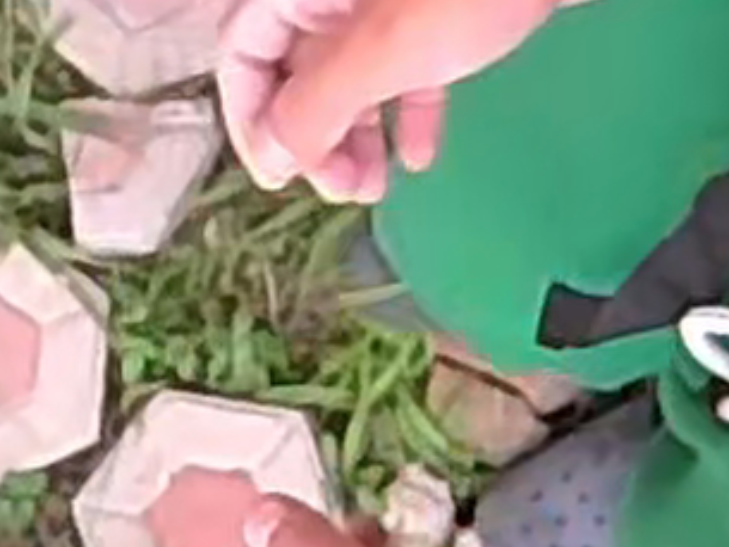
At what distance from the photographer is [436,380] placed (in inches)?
57.77

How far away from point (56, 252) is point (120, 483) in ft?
0.62

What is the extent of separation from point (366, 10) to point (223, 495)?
1.00 m

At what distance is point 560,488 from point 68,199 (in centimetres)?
44.6

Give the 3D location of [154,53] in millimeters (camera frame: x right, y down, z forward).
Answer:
(-169, -176, 1495)

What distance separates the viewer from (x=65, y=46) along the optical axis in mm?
1505

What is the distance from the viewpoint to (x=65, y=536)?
148.9 cm

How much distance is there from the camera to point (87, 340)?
1477mm

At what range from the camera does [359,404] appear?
146.2cm

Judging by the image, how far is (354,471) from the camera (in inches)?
57.36

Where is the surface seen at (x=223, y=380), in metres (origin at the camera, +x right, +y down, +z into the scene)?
(-0.111, 0.084, 1.477)

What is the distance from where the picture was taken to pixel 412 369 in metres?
1.47

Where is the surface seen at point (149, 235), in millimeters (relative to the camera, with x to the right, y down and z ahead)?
(-172, -30, 1500)

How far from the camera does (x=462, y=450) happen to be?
1.47 metres

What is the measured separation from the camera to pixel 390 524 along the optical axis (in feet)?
4.76
